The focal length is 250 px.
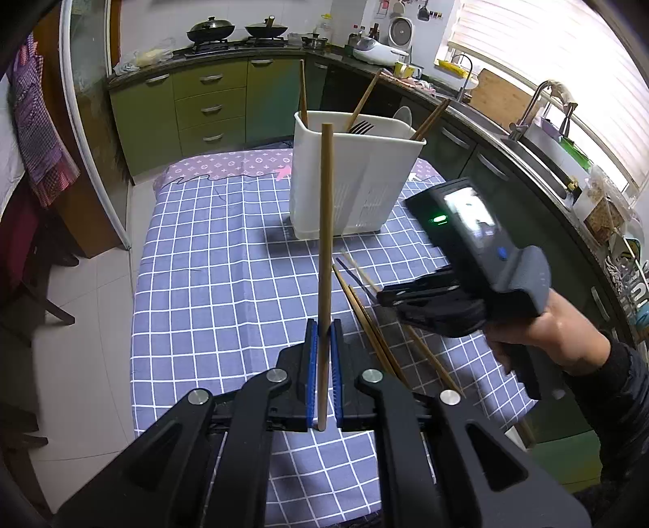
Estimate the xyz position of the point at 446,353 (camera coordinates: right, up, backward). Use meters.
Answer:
(0.156, -0.110, -0.271)

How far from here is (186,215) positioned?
331mm

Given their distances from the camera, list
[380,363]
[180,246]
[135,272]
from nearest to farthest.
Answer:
[380,363] < [180,246] < [135,272]

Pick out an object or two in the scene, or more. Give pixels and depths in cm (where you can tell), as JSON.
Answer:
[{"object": "glass door", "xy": [89, 122]}, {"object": "white utensil holder", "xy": [353, 179], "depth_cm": 26.5}, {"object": "wooden chopstick", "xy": [325, 244]}, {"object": "checked tablecloth", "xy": [211, 264], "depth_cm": 29.1}, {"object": "sink", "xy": [544, 150]}]

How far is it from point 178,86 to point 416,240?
1.551 m

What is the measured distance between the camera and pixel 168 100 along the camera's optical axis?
103.5cm

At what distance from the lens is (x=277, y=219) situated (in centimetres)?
35.1

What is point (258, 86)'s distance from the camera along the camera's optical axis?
4.247ft

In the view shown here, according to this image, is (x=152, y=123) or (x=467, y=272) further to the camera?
(x=152, y=123)

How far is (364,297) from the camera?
301mm

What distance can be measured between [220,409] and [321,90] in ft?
5.476

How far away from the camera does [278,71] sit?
125.8 cm

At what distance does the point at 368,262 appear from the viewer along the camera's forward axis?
33.2cm

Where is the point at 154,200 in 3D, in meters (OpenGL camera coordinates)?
(-1.074, 0.421, -1.296)

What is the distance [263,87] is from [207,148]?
0.574 metres

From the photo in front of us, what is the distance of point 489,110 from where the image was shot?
904 mm

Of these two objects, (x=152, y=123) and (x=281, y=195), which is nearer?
(x=281, y=195)

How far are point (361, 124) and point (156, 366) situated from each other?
359mm
